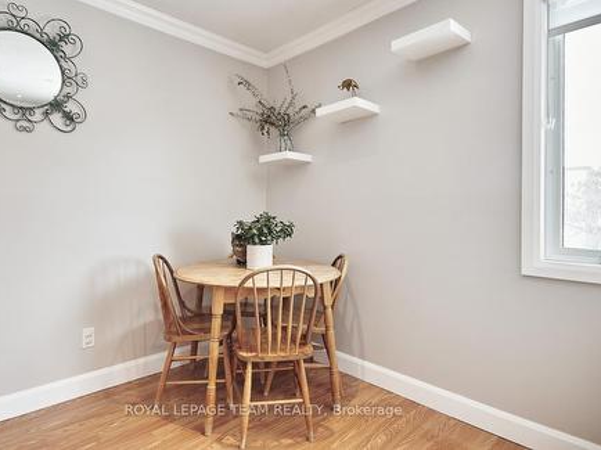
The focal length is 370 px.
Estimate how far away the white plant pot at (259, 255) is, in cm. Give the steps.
Opposite edges: (245, 257), (273, 257)
Actual size ~ 16.6 cm
Size in the image = 273 - 245 = 28 px
Distance from the camera = focal length * actual size / size in the image = 370 * 16.6 / 28 = 219.4 cm
